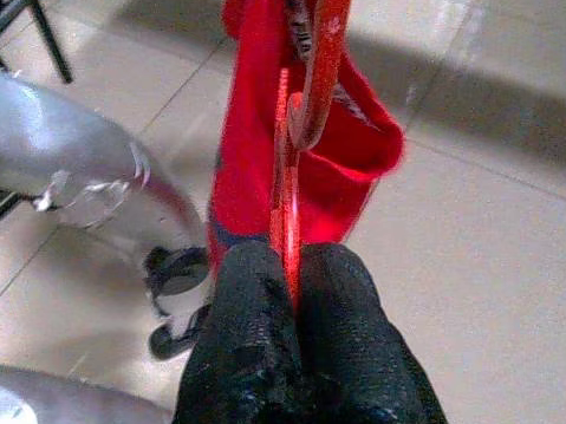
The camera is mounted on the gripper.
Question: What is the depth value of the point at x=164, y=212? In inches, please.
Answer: 19.8

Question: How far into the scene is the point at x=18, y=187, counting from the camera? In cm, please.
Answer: 37.9

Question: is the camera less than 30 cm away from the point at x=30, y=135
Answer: No

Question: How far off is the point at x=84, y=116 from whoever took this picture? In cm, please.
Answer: 41.8

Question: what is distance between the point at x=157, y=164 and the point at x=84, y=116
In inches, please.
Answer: 3.8

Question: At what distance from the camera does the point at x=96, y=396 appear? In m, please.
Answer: 0.266

